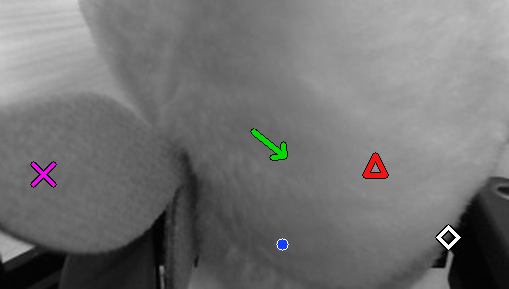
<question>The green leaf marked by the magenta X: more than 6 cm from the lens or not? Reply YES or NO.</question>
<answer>NO</answer>
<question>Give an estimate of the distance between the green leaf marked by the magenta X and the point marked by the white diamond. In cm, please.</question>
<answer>6.9 cm</answer>
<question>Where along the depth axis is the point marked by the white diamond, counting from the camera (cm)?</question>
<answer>7.3 cm</answer>
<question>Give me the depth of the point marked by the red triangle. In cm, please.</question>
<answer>6.0 cm</answer>
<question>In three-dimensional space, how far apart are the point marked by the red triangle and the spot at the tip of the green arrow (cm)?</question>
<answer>1.4 cm</answer>
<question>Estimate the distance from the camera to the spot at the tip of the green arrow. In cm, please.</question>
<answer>6.1 cm</answer>
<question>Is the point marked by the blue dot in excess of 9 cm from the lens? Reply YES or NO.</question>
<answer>NO</answer>
